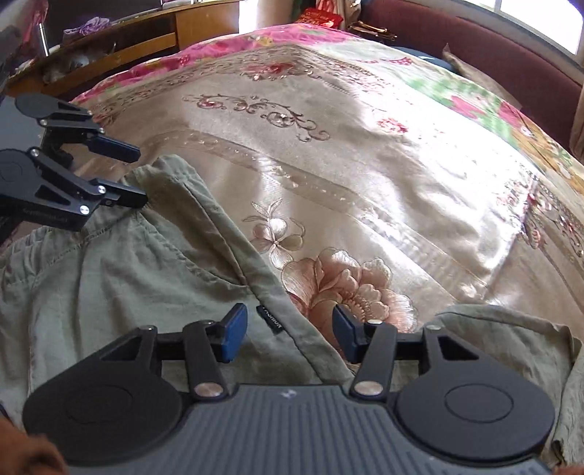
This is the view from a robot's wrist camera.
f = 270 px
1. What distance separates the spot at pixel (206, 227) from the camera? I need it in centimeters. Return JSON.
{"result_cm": 20.4}
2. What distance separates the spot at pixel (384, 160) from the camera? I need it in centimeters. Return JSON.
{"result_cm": 28.9}
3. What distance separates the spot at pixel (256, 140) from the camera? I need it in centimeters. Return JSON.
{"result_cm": 29.2}
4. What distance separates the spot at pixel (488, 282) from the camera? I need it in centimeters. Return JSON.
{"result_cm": 19.6}
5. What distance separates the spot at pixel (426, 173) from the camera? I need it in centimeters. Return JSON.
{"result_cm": 28.1}
